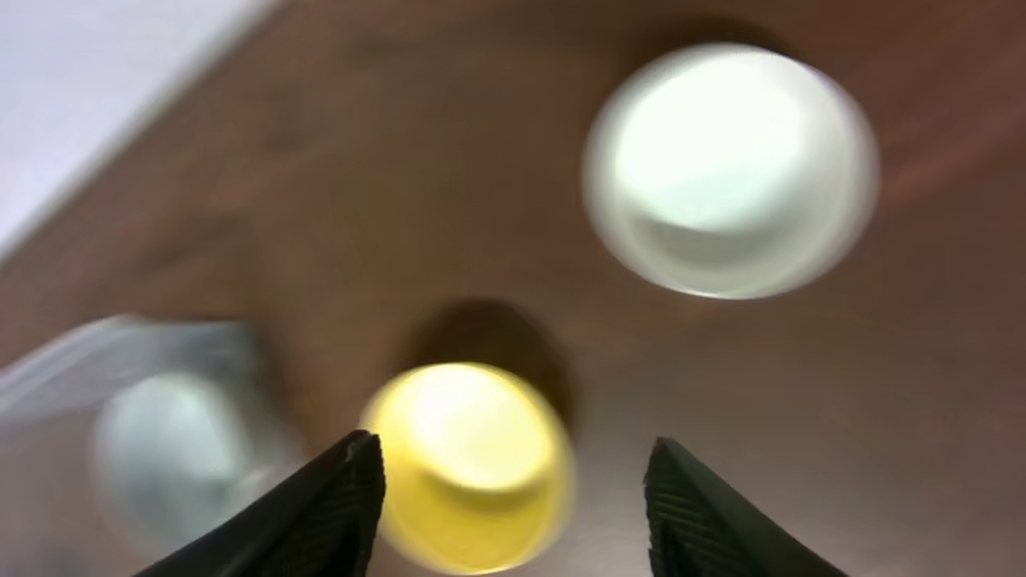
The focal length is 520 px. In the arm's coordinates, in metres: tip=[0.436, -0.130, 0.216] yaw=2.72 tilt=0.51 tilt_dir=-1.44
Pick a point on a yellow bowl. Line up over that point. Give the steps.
Yellow bowl: at (475, 446)
Where the gripper would land: (616, 346)
Error right in the picture ≈ -0.090 m
Error up in the picture ≈ -0.069 m
Picture right, in the arm's axes = (cos(yaw), sin(yaw)) = (cos(2.72), sin(2.72)) = (-0.912, 0.409)
Picture up, in the arm's axes = (-sin(yaw), cos(yaw)) = (-0.409, -0.912)
Move = error right * picture right + error up * picture up = -0.090 * (-0.912, 0.409) + (-0.069) * (-0.409, -0.912) = (0.110, 0.026) m
New position = tip + move = (0.436, -0.130) + (0.110, 0.026) = (0.546, -0.104) m
Distance to move = sqrt(0.110^2 + 0.026^2) = 0.113 m
Already lined up (within 0.02 m)? 0.113 >= 0.02, so no
